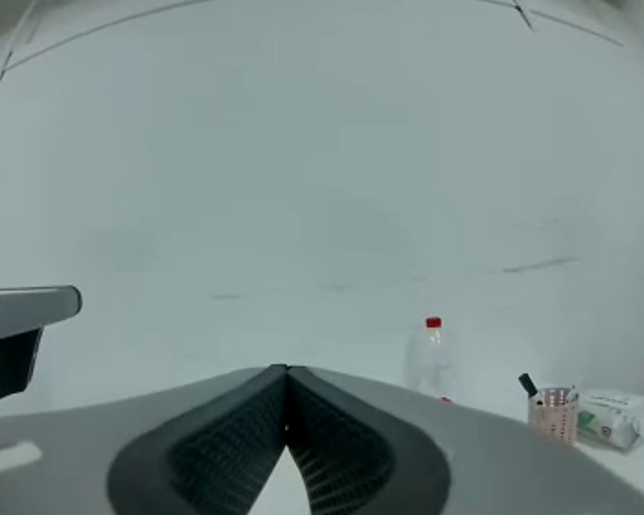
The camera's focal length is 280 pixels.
So how far away from us is point [459, 41] in this picture? Give it in inches. A rough figure will do. Return JSON. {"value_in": 29}
Measure how far point [356, 313] and point [43, 208] are from each other. Give it in inches. A rough figure will do. Return JSON. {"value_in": 38}
Could you check which is nearer to the camera, point [471, 37] or point [356, 313]? Return JSON. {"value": "point [356, 313]"}
Find the depth of point [111, 50]. Give it in inches. A rough figure will do. Return JSON. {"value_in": 27}
Tell me how far into the scene point [59, 133] sits, measured from the camera. Give it in inches. A rough figure will do. Return JSON. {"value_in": 25}
